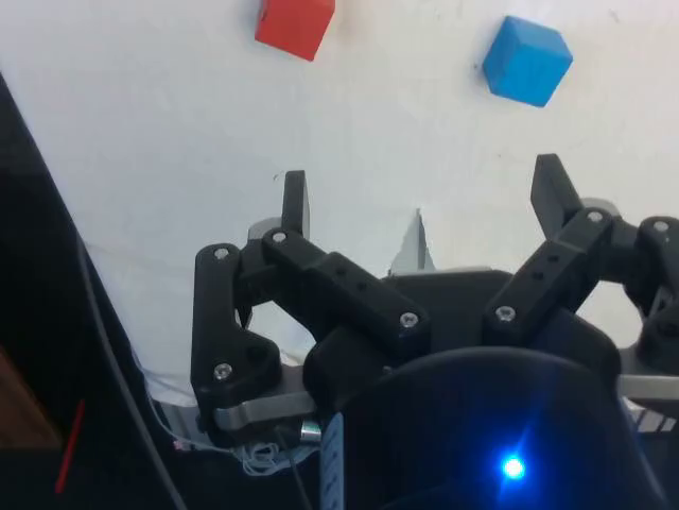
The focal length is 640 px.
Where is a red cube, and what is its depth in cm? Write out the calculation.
Pixel: (296, 23)
Endpoints: (257, 18), (326, 31)
Span in pixels = √((326 − 257)² + (31 − 18)²) = 70 px
True span ≈ 5.3 cm
Depth = focal length × true span / span in pixels = 640 × 5.3 / 70 = 48.5 cm
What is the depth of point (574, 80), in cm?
59.0
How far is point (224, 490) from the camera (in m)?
1.099
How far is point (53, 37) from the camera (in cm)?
55.4
